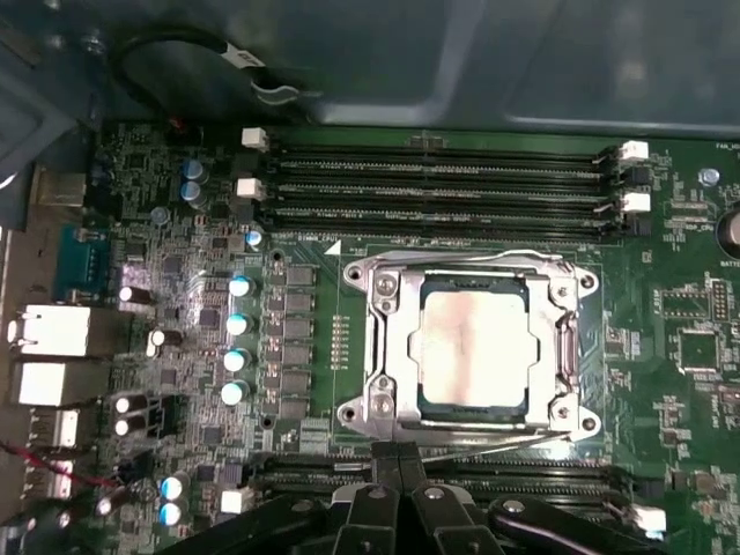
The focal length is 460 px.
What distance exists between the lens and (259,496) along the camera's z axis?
0.165 m

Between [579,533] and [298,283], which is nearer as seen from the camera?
[579,533]

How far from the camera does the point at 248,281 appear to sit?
17.9 centimetres

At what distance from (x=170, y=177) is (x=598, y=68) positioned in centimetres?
16.7

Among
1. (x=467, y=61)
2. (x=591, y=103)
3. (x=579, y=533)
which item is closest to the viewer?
(x=579, y=533)

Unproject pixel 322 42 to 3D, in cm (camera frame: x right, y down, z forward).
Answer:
(-1.5, -7.6, 14.5)

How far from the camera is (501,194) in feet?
0.621

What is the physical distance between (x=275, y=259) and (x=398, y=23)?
97mm

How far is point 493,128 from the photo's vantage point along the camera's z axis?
19.3 centimetres

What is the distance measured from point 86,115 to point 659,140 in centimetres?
22.1

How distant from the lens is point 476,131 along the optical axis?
19.5cm

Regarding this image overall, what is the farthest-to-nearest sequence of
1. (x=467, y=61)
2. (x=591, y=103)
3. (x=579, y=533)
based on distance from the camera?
1. (x=591, y=103)
2. (x=467, y=61)
3. (x=579, y=533)

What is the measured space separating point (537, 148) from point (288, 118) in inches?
4.12

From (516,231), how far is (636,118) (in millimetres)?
65

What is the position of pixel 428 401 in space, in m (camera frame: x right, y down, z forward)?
(0.023, 0.045, 0.174)

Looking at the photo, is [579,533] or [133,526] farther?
[133,526]

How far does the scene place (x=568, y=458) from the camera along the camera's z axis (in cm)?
17.6

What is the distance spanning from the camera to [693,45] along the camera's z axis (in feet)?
0.449

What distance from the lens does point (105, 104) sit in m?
0.179

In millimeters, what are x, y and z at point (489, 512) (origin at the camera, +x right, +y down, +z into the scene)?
(29, 54, 108)

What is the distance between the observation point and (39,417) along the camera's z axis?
0.539 ft

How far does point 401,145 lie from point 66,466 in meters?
0.177
